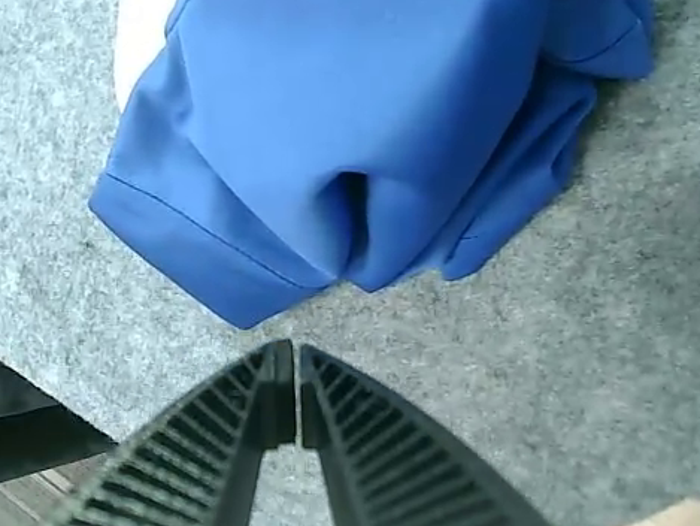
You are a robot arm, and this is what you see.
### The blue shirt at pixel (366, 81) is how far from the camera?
14.9 centimetres

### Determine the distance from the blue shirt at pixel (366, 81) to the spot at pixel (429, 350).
12.6 centimetres

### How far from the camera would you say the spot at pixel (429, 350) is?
24.9 centimetres

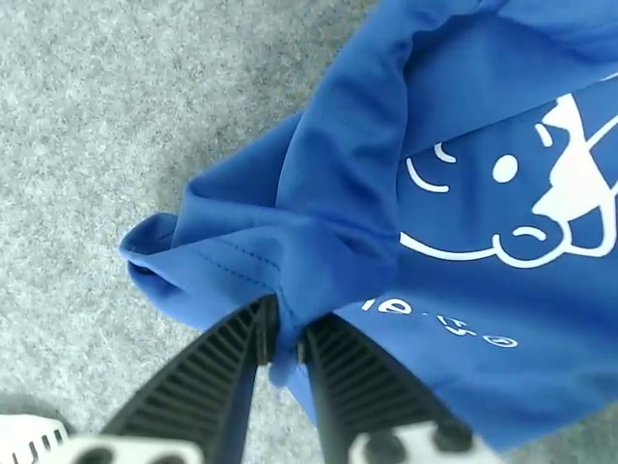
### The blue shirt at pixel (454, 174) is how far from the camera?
16.7 centimetres

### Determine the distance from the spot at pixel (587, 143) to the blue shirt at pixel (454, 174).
4.7 centimetres

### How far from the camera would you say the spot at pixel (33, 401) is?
23.4 centimetres

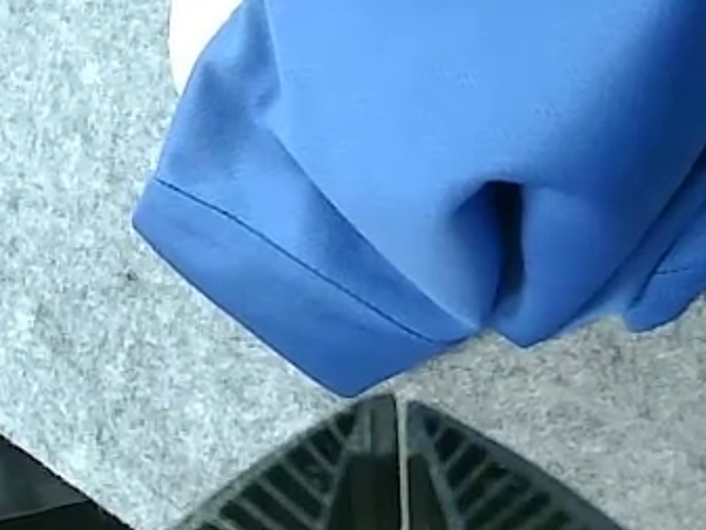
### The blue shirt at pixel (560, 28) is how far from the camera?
14.4 centimetres

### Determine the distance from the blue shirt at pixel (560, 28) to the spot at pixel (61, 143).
25.8 centimetres

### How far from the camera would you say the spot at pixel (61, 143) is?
36.2 centimetres

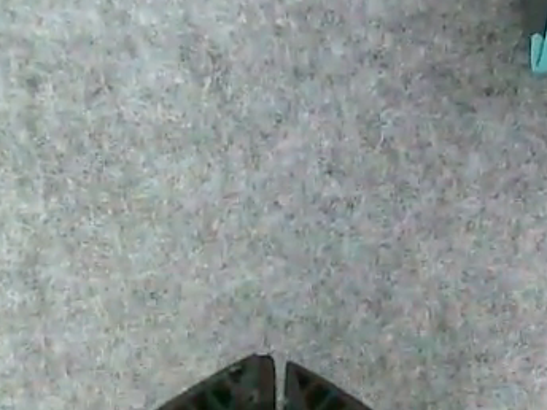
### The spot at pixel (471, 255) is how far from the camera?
23.2 centimetres

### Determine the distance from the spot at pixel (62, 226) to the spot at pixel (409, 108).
11.7 centimetres

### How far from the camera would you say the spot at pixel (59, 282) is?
23.7 centimetres

